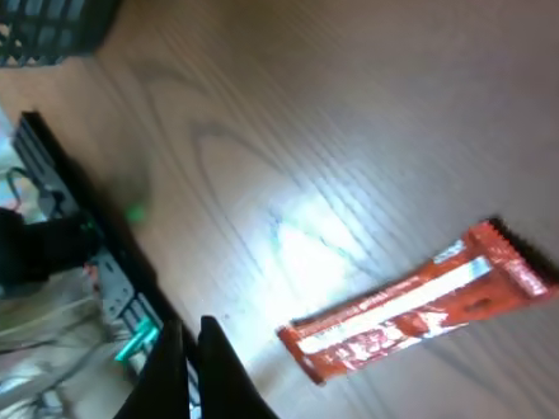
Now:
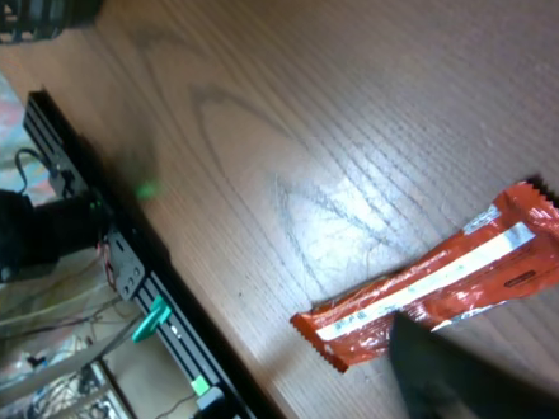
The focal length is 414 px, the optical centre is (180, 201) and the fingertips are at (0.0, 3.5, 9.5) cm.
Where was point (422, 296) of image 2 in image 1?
[395, 315]
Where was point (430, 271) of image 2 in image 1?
[403, 293]
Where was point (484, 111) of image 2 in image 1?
[454, 162]
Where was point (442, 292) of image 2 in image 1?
[413, 313]
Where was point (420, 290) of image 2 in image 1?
[393, 310]
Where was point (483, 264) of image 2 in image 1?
[448, 290]
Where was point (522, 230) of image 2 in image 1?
[482, 263]
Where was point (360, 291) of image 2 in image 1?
[340, 308]
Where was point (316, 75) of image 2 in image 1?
[311, 122]
